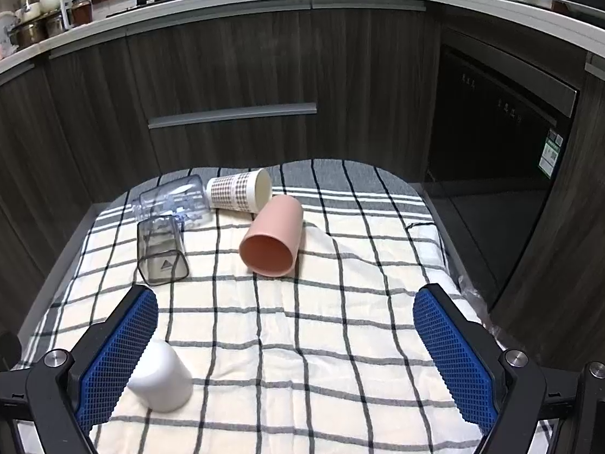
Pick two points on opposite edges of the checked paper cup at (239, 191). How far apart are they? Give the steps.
True size ≈ 6.1 cm
Endpoints: (236, 174), (243, 212)
Apparent size = √((243 − 236)² + (212 − 174)²) = 39 px
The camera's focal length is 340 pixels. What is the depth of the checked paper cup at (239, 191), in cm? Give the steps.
Distance from the camera = focal length × true size / apparent size = 340 × 6.1 / 39 = 53.2 cm
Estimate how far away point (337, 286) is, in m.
0.414
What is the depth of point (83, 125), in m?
1.091
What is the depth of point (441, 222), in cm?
105.2
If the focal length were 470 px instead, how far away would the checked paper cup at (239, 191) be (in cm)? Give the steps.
Distance from the camera = focal length × true size / apparent size = 470 × 6.1 / 39 = 73.5 cm
